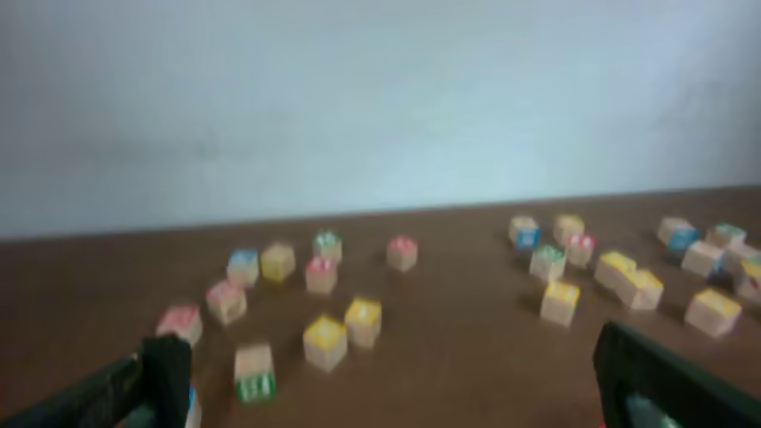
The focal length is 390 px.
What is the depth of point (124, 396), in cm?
7.1
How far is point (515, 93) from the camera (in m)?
0.623
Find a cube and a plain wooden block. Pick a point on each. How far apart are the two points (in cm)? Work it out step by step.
Cube: at (255, 370), depth ≈ 32.3 cm
Plain wooden block: at (278, 257), depth ≈ 48.4 cm
Difference in the image plane ≈ 8.0 cm
Depth difference = 48.4 - 32.3 = 16.1 cm
Total distance = √(difference in the image plane² + depth difference²) = √(8.0² + 16.1²) = 18.0 cm
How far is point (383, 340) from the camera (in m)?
0.393
